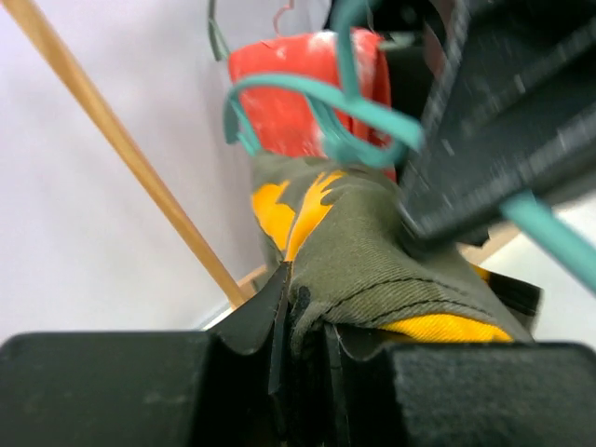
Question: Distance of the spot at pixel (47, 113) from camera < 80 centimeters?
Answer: yes

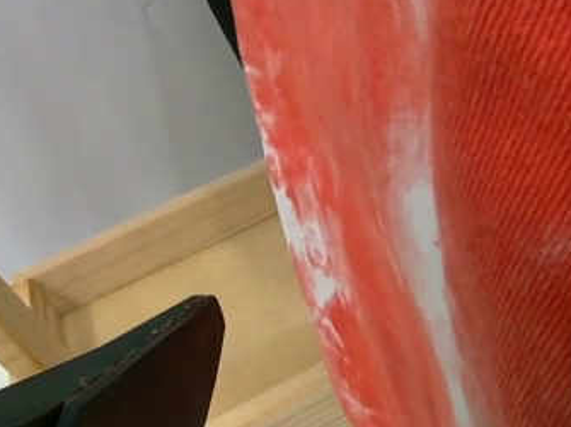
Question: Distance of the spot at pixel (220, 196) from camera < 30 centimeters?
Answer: no

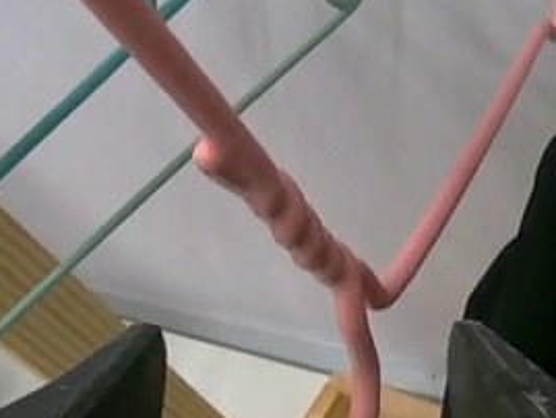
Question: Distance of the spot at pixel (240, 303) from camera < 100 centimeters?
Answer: yes

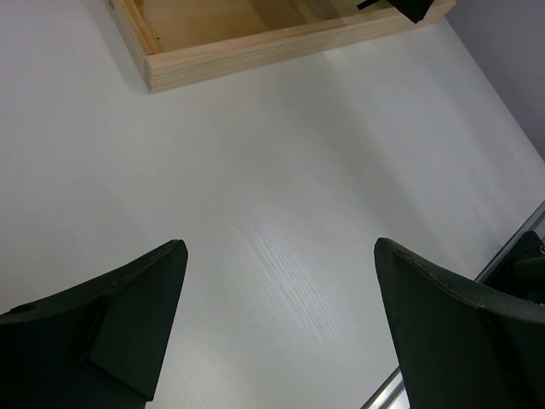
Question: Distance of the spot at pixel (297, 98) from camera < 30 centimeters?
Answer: no

